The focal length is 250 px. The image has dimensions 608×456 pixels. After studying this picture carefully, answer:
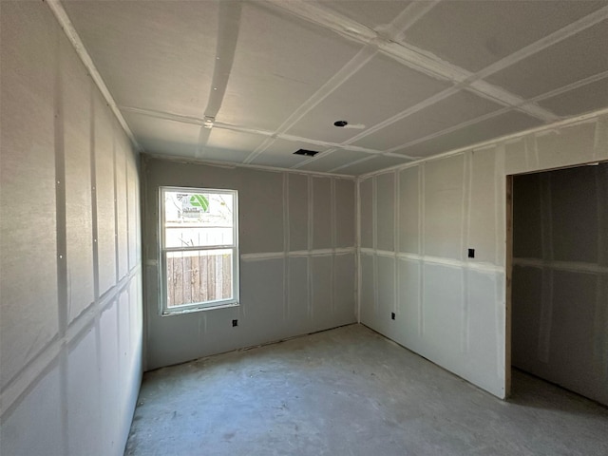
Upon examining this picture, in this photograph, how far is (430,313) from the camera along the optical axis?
320 cm

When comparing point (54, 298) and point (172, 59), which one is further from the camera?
point (172, 59)

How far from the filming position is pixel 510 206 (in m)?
2.45

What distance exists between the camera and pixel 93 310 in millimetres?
1277

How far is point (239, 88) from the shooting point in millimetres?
1483

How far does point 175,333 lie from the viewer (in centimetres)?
314

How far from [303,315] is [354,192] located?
7.38 ft

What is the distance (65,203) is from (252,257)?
2672 millimetres

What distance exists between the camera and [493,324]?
2541 mm

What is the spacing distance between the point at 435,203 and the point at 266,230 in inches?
90.3

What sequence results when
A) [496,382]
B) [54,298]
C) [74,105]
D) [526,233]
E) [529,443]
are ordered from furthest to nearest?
[526,233]
[496,382]
[529,443]
[74,105]
[54,298]

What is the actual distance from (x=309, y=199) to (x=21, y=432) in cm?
357

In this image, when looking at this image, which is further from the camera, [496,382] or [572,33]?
[496,382]

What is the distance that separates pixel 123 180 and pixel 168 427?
2085 millimetres

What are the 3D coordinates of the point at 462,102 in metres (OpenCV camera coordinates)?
(1.04, -0.83, 1.65)

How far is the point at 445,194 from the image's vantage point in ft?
9.91

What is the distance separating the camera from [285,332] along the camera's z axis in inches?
150

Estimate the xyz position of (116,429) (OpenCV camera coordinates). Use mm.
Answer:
(-1240, 1334, 1656)

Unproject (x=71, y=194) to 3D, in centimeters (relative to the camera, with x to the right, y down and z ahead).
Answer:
(-96, -14, 104)

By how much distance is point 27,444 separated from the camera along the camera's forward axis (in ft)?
2.36

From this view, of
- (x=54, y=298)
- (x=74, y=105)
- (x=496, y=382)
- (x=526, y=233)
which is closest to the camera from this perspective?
(x=54, y=298)

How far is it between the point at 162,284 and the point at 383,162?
129 inches
